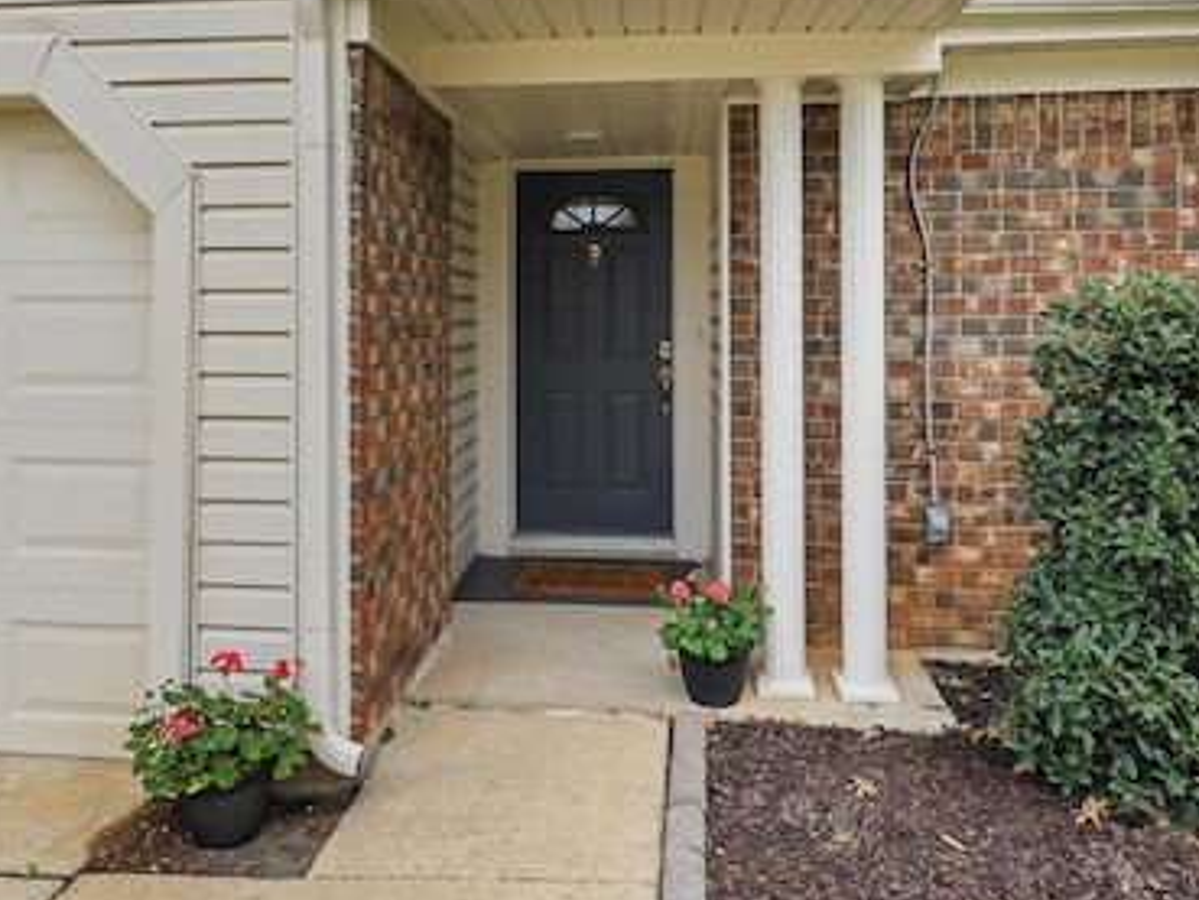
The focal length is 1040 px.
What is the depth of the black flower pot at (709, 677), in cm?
354.7
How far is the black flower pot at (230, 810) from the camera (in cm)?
278.1
